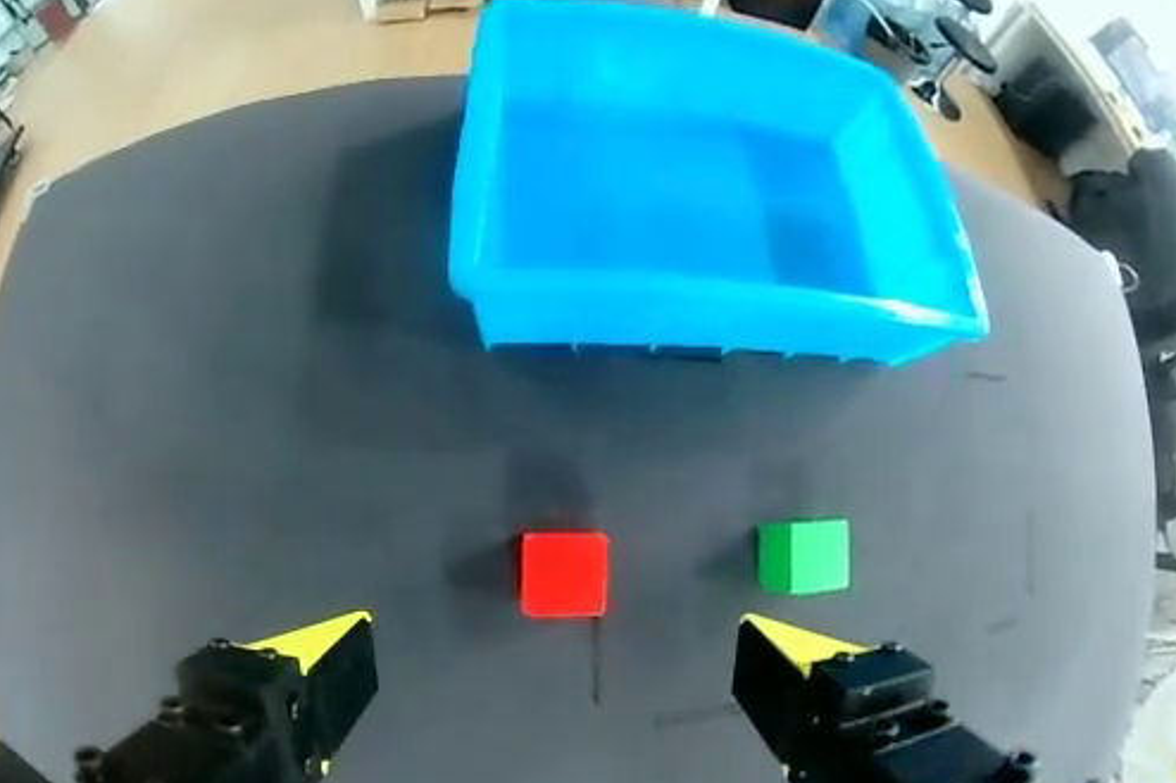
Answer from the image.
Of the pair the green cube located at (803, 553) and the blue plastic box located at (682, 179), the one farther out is the blue plastic box.
